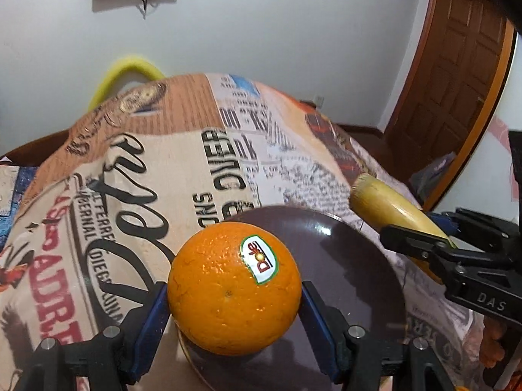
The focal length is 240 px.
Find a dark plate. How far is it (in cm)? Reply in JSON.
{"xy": [360, 269], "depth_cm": 19.3}
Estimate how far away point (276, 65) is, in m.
1.161
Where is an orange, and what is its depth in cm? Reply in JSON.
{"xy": [235, 288], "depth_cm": 8.9}
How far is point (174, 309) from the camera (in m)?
0.098
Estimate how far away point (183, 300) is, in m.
0.094
